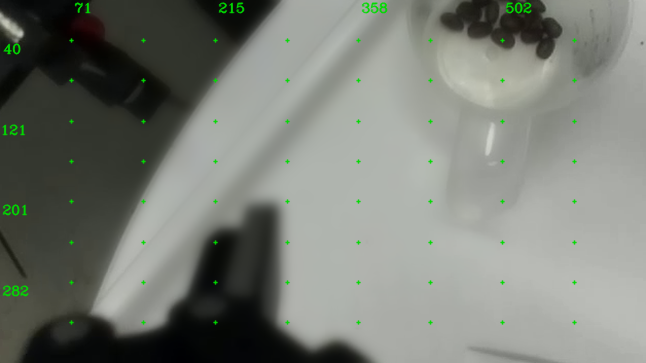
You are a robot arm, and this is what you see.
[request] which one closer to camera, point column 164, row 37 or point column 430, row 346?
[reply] point column 430, row 346
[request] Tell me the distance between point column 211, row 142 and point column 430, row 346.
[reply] 14.8 centimeters
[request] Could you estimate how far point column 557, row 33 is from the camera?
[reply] 32.7 centimeters
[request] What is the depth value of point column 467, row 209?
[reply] 36.1 centimeters
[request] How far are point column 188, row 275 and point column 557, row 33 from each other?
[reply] 21.0 centimeters
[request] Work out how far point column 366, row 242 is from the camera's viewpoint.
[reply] 36.8 centimeters
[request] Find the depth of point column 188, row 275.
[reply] 38.0 centimeters
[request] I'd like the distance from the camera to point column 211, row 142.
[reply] 38.6 centimeters
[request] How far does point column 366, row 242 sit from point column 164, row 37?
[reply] 96.7 centimeters
